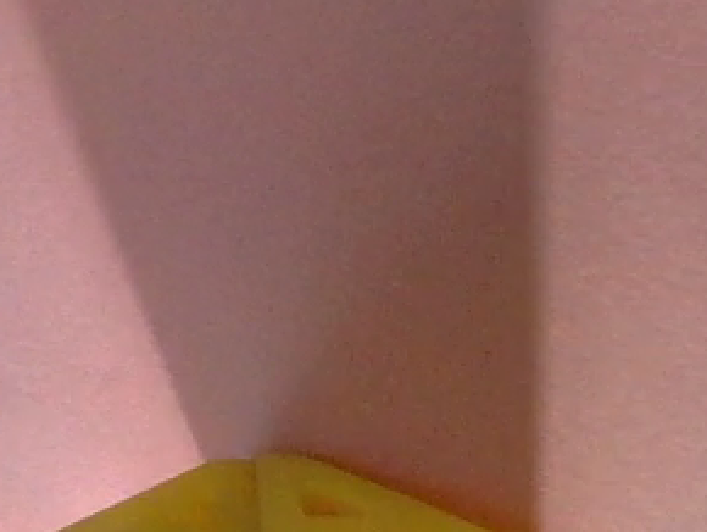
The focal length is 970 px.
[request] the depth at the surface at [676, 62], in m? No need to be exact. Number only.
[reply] 0.07
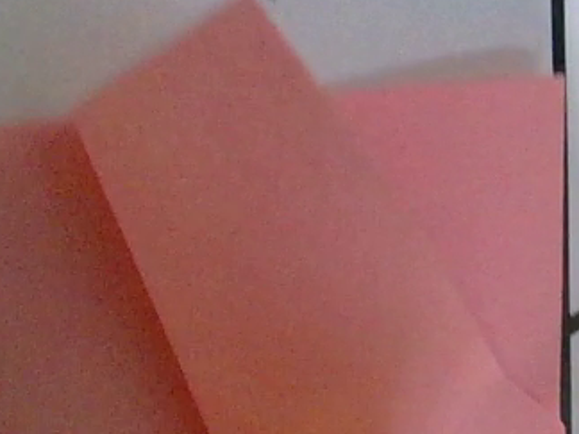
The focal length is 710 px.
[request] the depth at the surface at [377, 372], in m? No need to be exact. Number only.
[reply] 0.09
